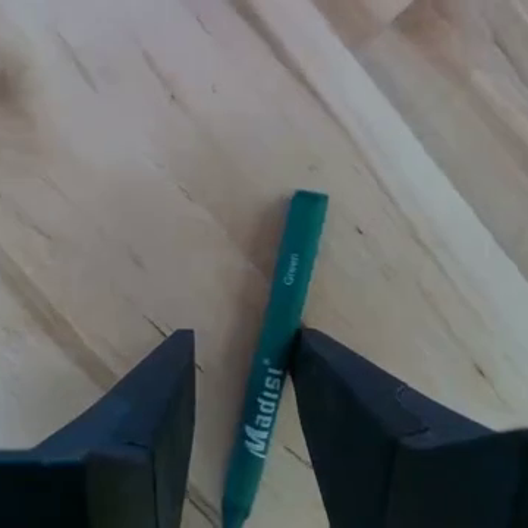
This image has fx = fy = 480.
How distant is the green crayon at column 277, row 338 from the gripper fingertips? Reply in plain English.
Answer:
The distance from the fingertips to the green crayon at column 277, row 338 is 13 millimetres.
